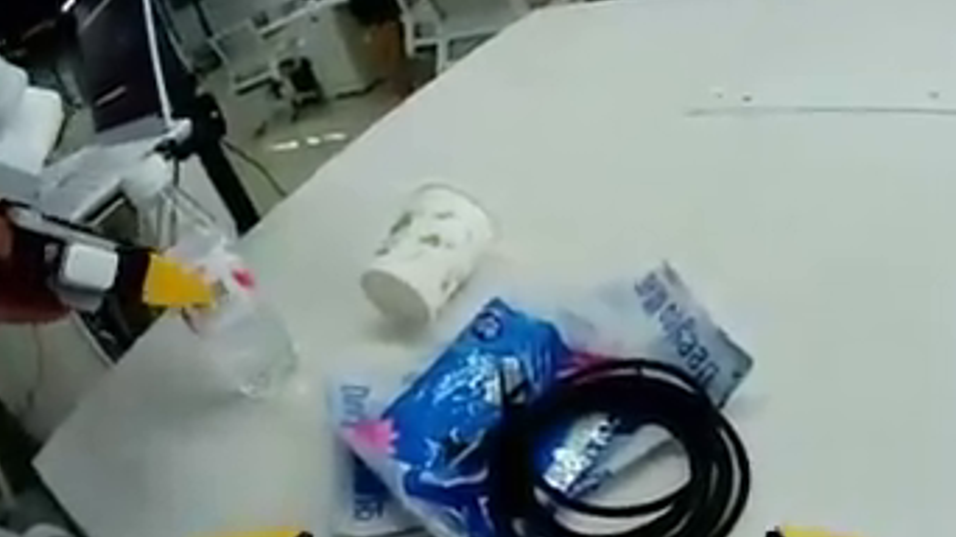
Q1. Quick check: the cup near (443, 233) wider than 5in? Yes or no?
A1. No

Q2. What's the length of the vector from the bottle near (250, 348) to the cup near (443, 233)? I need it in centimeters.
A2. 14.7cm

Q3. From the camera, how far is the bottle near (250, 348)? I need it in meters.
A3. 0.345m

